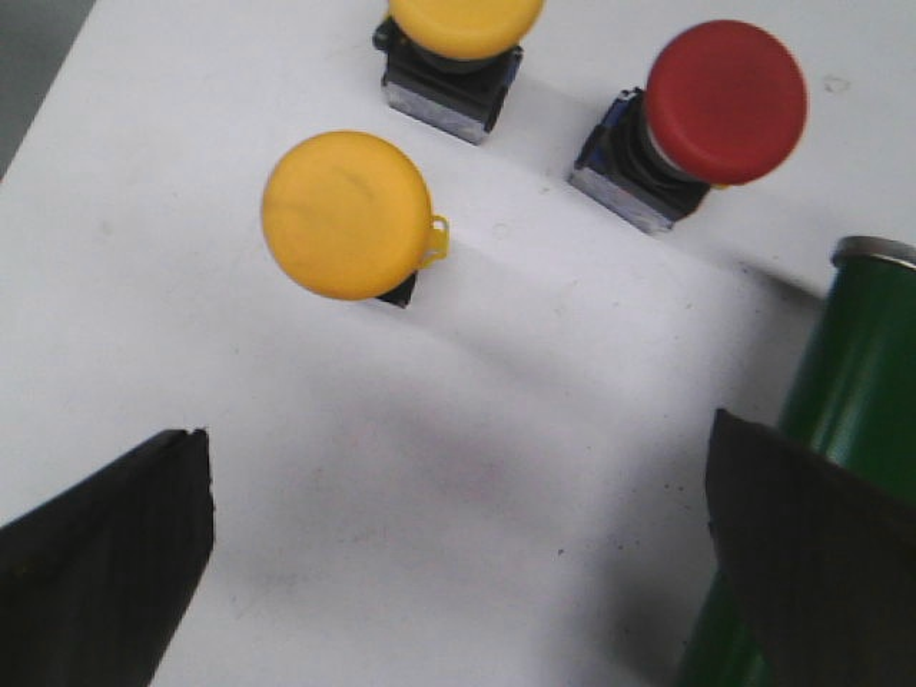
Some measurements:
Would a gripper entering from the left border of the photo reach the red-capped button at x=726, y=99 sooner than one entering from the right border? Return JSON.
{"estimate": "no"}
Asked which side of the red-capped button at x=726, y=99 the yellow-capped button at x=460, y=29 is on, which answer would be the truth, right or left? Return JSON.
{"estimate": "left"}
